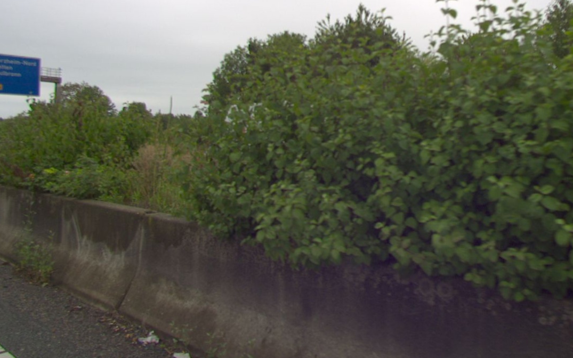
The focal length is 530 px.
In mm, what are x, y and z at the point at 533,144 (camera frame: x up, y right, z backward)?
(142, 1066, -2168)

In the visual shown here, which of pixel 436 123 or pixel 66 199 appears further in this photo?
pixel 66 199

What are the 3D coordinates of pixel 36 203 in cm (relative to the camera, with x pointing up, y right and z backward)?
(-24, -272, -645)

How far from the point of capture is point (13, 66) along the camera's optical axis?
62710 mm

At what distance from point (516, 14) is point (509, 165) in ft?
3.48

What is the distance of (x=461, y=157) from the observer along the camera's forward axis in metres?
2.50

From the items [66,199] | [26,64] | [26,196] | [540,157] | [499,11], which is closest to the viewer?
[540,157]

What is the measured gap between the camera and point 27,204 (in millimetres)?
6717

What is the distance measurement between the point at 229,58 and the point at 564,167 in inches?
2101

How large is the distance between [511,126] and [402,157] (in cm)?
51

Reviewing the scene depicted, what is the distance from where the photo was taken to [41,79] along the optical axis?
6493cm

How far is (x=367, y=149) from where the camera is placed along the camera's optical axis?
8.84ft

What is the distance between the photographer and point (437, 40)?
3051 mm

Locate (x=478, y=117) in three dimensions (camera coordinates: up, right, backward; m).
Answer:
(0.30, 0.98, -2.58)

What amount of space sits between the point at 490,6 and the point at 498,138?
2.72 feet

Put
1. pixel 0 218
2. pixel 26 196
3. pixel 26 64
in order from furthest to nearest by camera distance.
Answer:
pixel 26 64, pixel 0 218, pixel 26 196

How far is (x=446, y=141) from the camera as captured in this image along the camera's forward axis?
2190mm

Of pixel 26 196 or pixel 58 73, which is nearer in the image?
pixel 26 196

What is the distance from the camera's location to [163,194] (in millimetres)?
5918

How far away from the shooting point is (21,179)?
6.81m

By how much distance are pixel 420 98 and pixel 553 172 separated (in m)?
1.00

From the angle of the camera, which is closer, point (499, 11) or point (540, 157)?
point (540, 157)

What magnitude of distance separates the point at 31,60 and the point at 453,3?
68.8 meters
